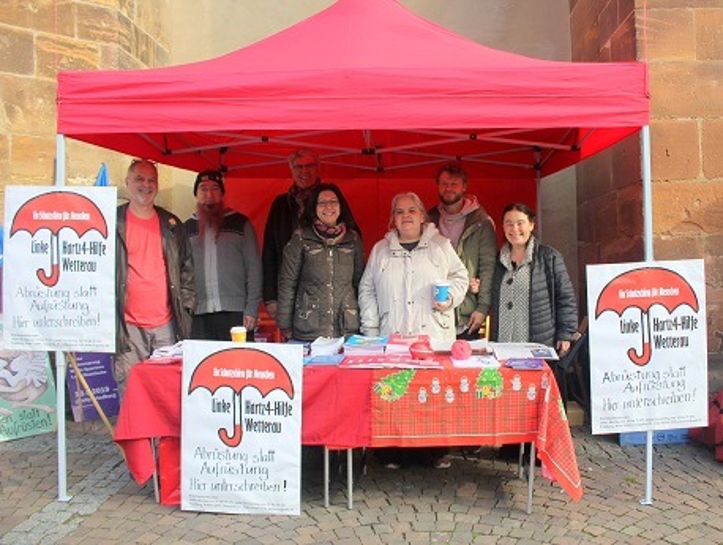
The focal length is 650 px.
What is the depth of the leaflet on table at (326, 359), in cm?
356.1
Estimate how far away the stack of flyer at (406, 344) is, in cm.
376.9
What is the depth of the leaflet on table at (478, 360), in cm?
347.5
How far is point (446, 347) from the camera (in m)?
3.732
